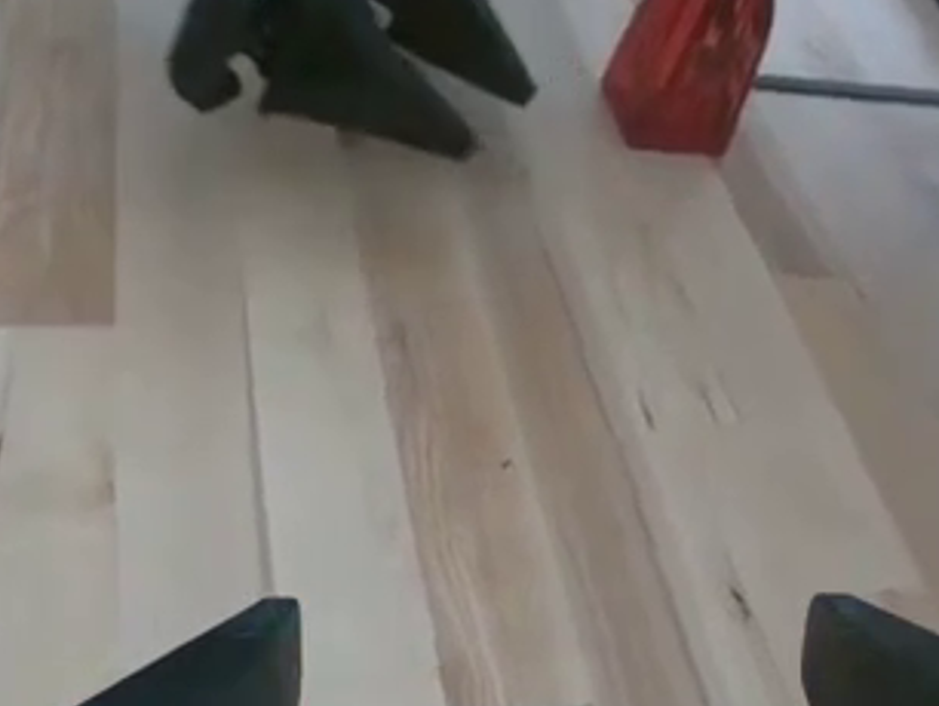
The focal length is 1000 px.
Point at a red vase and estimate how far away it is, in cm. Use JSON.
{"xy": [679, 75], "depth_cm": 43.2}
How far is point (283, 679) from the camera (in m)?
0.098
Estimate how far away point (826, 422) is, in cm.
37.6
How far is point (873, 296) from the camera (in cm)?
42.7
